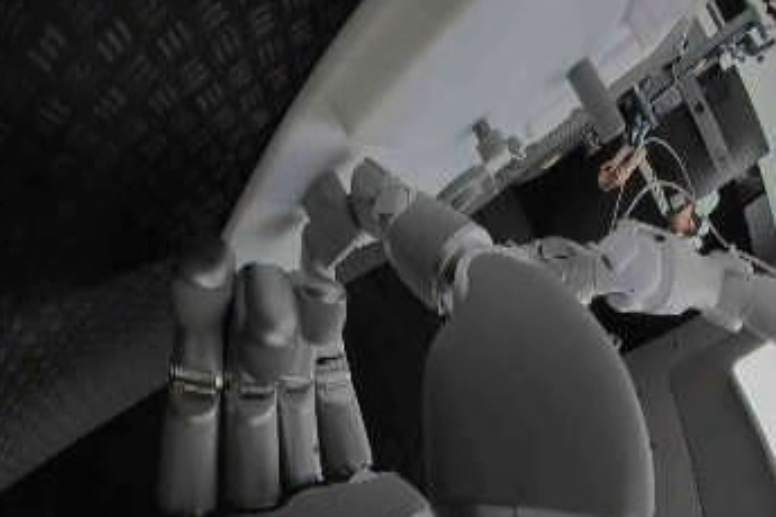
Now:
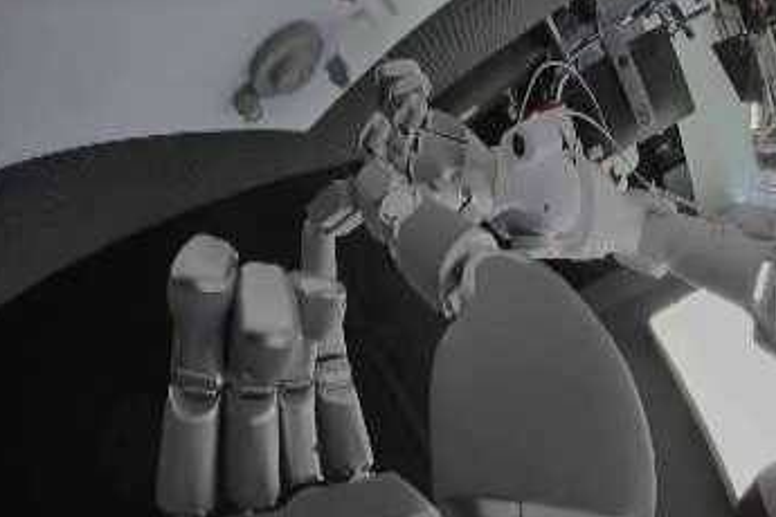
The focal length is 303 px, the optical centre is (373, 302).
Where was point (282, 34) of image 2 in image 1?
[466, 172]
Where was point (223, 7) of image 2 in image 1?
[445, 167]
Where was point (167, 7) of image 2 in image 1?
[421, 174]
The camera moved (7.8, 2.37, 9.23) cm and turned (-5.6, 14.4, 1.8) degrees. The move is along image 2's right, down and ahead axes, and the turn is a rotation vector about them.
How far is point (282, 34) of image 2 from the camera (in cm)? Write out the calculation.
In image 1: (466, 172)
Lens distortion: too large to triangulate
Depth ≈ 17.2 cm
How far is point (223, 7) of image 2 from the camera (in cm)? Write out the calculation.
In image 1: (445, 167)
Lens distortion: too large to triangulate
Depth ≈ 12.3 cm
